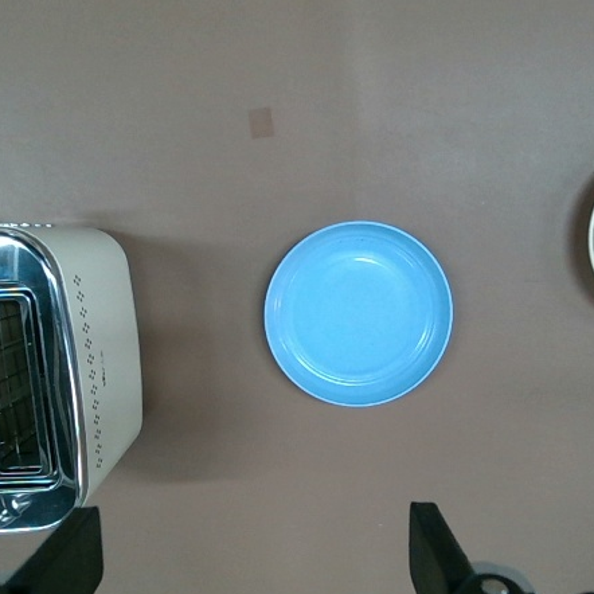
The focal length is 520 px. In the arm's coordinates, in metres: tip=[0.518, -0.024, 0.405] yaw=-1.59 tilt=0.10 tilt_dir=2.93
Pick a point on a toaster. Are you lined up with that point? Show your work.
Toaster: pixel (35, 297)
Going straight down, the gripper lands at: (289, 306)
Gap right in the image ≈ -0.186 m
Gap up in the image ≈ 0.037 m
Image right, in the arm's axes = (cos(yaw), sin(yaw)) = (cos(-1.59), sin(-1.59)) = (-0.019, -1.000)
Image up, in the arm's axes = (-sin(yaw), cos(yaw)) = (1.000, -0.019)
Move = gap right × image right + gap up × image up = -0.186 × (-0.019, -1.000) + 0.037 × (1.000, -0.019) = (0.041, 0.185) m
Target = tip + move = (0.518, -0.024) + (0.041, 0.185) = (0.559, 0.161) m
Length of the move = √(0.041² + 0.185²) = 0.189 m
Lined up (within 0.02 m)? 0.189 ≥ 0.02, so no
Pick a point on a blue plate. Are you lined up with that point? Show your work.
Blue plate: pixel (358, 308)
Going straight down, the gripper lands at: (289, 306)
Gap right in the image ≈ 0.074 m
Gap up in the image ≈ -0.004 m
Image right, in the arm's axes = (cos(yaw), sin(yaw)) = (cos(-1.59), sin(-1.59)) = (-0.019, -1.000)
Image up, in the arm's axes = (-sin(yaw), cos(yaw)) = (1.000, -0.019)
Move = gap right × image right + gap up × image up = 0.074 × (-0.019, -1.000) + (-0.004) × (1.000, -0.019) = (-0.005, -0.074) m
Target = tip + move = (0.518, -0.024) + (-0.005, -0.074) = (0.513, -0.098) m
Length of the move = √((-0.005)² + (-0.074)²) = 0.074 m
Lined up (within 0.02 m)? 0.074 ≥ 0.02, so no
